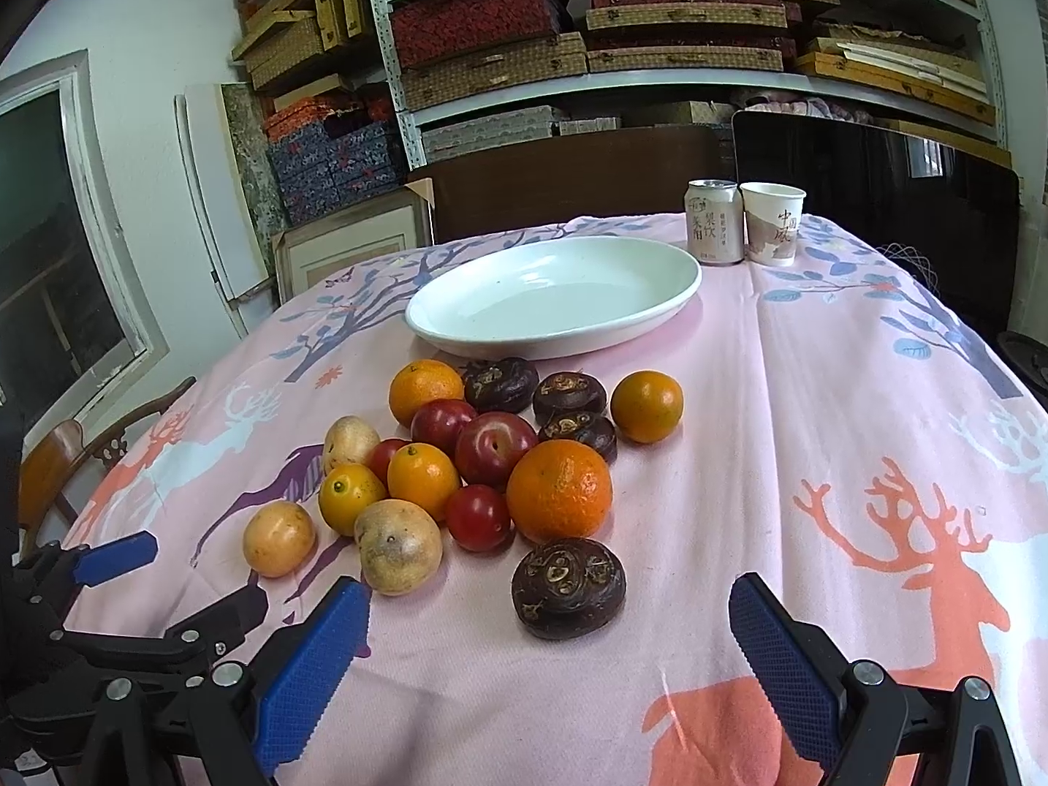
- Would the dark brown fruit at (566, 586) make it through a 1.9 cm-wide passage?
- No.
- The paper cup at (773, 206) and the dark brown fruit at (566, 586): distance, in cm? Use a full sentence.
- distance from the paper cup at (773, 206) to the dark brown fruit at (566, 586) is roughly 42 cm
